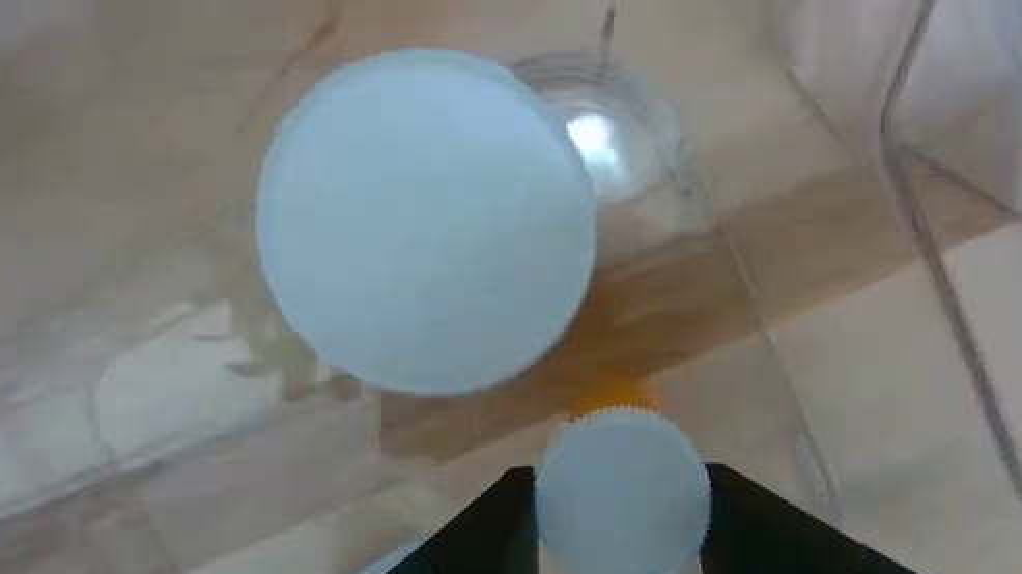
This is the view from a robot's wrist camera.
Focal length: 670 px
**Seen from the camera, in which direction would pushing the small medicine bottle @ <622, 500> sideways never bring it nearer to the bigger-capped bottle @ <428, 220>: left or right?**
right

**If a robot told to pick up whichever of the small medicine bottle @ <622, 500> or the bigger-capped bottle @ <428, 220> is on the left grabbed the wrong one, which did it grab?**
the small medicine bottle

